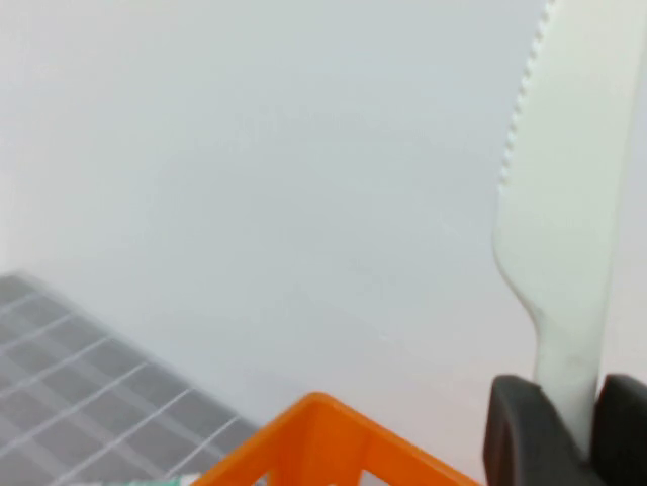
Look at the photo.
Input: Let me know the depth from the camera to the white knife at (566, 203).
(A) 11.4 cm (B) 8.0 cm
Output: (A) 11.4 cm
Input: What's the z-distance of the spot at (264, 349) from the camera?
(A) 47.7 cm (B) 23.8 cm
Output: (A) 47.7 cm
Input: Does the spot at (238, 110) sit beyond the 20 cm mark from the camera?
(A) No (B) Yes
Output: (B) Yes
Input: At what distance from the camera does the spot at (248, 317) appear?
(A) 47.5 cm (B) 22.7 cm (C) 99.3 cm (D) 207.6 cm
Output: (A) 47.5 cm
